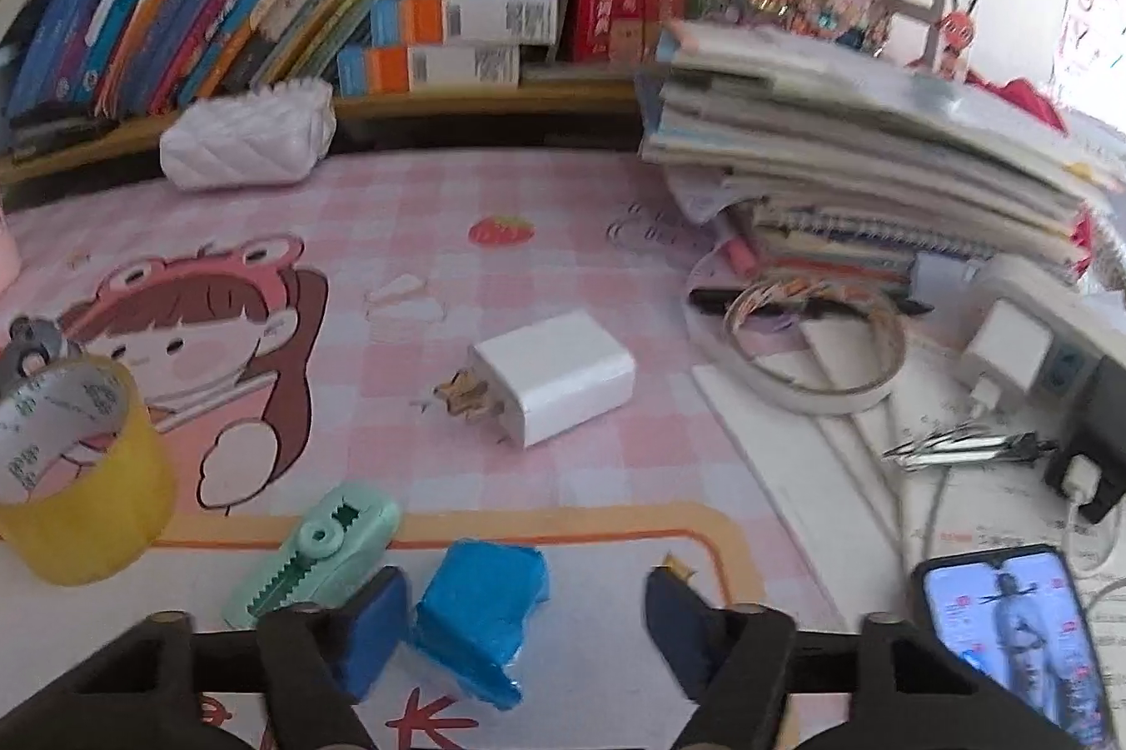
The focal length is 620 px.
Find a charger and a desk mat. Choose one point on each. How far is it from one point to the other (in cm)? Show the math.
Charger: at (559, 375), depth ~ 23.0 cm
Desk mat: at (546, 212), depth ~ 38.1 cm
Offset in the image plane ~ 11.9 cm
Depth offset = 38.1 - 23.0 = 15.1 cm
Straight-line distance = sqrt(offset in the image plane**2 + depth offset**2) = sqrt(11.9**2 + 15.1**2) = 19.2 cm
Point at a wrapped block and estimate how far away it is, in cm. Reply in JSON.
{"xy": [481, 620], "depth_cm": 16.1}
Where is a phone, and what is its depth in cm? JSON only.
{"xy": [1017, 641], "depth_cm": 15.4}
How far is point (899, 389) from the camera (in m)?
0.249
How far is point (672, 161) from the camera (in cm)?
29.6
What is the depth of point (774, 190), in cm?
30.0
